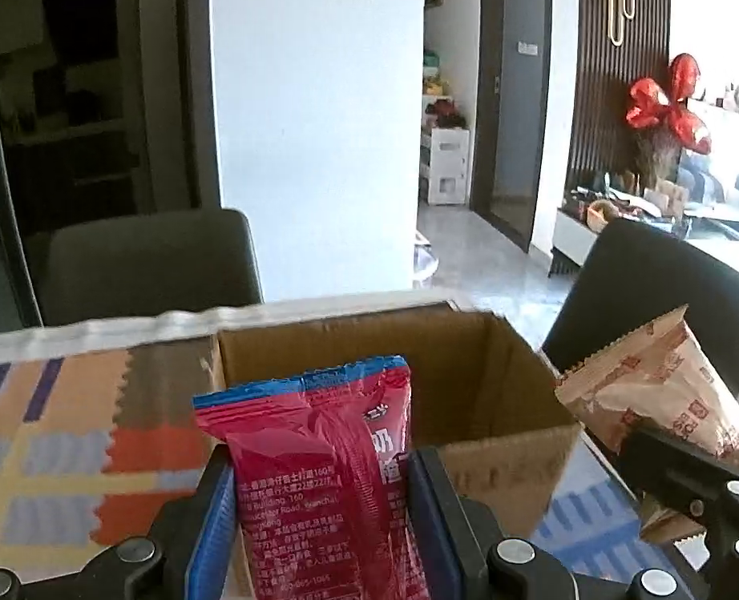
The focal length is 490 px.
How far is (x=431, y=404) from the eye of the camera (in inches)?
17.05

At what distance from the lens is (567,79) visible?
7.428ft

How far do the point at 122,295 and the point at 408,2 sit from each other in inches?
43.49

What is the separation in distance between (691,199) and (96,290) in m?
3.521

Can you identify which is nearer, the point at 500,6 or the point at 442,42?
the point at 500,6

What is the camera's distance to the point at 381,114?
1366 millimetres

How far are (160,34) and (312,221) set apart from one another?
2.494 feet

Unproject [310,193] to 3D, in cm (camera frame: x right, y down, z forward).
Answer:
(-17.0, -31.5, 142.3)

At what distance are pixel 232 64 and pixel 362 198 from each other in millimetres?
552

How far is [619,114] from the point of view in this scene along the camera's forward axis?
2.295 meters

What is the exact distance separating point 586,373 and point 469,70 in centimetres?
370.4

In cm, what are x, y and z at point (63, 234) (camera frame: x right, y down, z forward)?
(-51.5, -12.1, 71.8)

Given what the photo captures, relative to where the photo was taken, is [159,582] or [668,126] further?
[668,126]

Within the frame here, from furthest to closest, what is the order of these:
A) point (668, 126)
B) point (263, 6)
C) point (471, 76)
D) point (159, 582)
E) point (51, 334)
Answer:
point (471, 76) → point (668, 126) → point (263, 6) → point (51, 334) → point (159, 582)

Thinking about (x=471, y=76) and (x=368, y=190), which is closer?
(x=368, y=190)

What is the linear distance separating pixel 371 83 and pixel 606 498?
1233 mm

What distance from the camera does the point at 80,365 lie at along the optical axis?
55.7 cm

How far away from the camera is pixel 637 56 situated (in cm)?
213.3

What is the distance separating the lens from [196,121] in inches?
48.71

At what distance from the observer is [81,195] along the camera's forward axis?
2.908 m

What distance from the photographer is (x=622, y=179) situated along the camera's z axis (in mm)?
2397

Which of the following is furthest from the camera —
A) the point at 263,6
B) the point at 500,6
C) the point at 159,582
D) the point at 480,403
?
the point at 500,6

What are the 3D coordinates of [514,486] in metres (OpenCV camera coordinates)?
(0.096, 0.119, 0.293)
